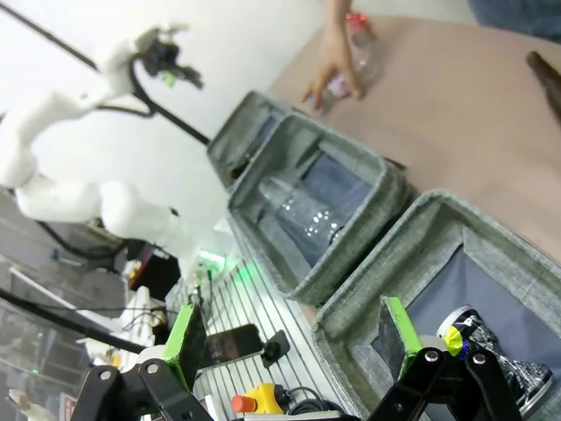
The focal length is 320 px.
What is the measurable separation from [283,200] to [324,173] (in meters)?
0.098

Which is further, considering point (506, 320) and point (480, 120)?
point (480, 120)

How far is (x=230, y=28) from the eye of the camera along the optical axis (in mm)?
1217

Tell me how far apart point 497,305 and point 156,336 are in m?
0.921

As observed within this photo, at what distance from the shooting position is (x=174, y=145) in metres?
1.407

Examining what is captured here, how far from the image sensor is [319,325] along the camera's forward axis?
0.355 meters

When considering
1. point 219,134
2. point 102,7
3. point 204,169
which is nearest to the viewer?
point 219,134

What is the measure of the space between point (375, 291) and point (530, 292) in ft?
0.581

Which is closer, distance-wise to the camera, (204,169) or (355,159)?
(355,159)

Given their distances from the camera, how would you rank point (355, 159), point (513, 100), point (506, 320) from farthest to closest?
point (355, 159) → point (513, 100) → point (506, 320)

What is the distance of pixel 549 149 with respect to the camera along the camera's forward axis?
30.1cm

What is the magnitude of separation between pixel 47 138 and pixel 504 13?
1.742m

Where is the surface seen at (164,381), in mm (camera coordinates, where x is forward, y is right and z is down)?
(85, -35, 51)

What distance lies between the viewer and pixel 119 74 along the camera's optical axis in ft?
2.455

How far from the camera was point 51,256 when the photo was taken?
9.810ft

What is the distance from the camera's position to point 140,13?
1089 millimetres

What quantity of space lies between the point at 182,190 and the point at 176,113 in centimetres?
39.5

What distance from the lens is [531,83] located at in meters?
0.347

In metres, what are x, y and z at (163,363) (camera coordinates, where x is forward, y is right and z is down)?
(0.093, -0.038, 0.049)

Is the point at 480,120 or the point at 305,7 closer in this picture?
the point at 480,120

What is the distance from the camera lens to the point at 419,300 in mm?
354

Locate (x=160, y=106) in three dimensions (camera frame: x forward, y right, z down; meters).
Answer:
(1.288, -0.512, -0.446)

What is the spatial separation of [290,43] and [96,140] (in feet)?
3.210
